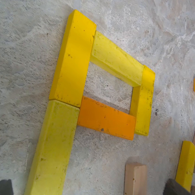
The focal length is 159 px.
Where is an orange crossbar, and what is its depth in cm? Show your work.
Position in the image: (105, 118)
Opposite edges: (103, 132), (111, 107)
Size in pixels = √((111 - 103)² + (132 - 107)²) = 26 px
Real size ≈ 2.7 cm
Depth = focal length × real size / size in pixels = 159 × 2.7 / 26 = 16.5 cm
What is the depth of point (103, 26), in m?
0.197
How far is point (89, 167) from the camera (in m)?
0.169
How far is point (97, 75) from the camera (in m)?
0.186
